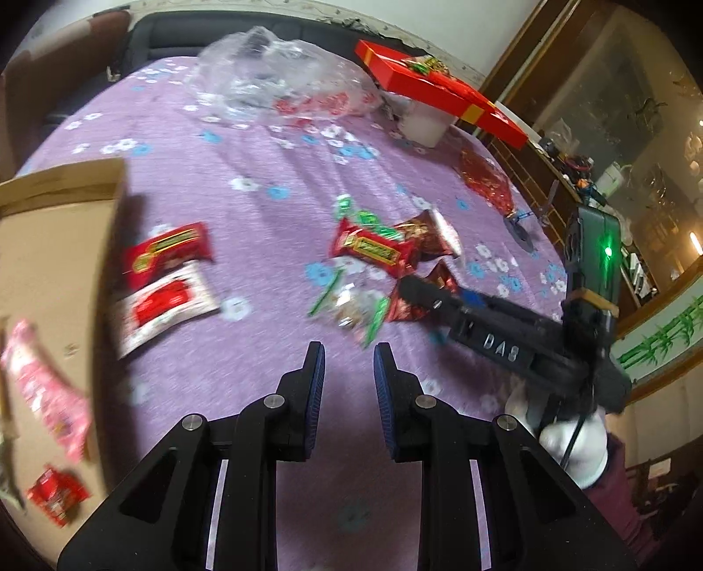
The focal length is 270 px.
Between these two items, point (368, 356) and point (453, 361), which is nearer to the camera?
point (368, 356)

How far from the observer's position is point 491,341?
4.87 inches

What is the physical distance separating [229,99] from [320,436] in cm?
35.1

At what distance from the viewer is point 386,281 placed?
0.228 m

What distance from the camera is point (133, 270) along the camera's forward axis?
0.453 feet

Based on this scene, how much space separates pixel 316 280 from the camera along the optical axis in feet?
0.662

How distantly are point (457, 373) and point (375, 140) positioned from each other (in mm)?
332

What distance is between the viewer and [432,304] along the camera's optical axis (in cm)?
17.9

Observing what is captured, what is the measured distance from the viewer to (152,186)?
0.606 ft

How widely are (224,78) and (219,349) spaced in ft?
1.018

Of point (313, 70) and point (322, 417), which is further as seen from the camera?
point (313, 70)

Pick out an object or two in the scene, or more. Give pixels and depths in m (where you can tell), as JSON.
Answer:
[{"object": "red gift box", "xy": [439, 88], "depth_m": 0.262}, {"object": "purple floral cloth", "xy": [263, 175], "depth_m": 0.239}, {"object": "crumpled clear plastic bag", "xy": [281, 74]}, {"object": "cardboard box", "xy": [57, 245]}, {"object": "red foil bag", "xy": [488, 180], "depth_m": 0.439}, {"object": "red bar", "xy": [169, 252], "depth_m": 0.149}]

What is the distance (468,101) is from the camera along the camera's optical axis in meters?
0.278

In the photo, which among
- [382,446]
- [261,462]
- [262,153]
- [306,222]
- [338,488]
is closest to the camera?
[261,462]

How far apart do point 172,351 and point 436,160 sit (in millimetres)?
444

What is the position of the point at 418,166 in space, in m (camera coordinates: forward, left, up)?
(0.363, -0.103, 0.178)

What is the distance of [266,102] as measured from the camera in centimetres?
26.5

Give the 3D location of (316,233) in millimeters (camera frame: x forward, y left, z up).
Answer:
(227, 27, 46)
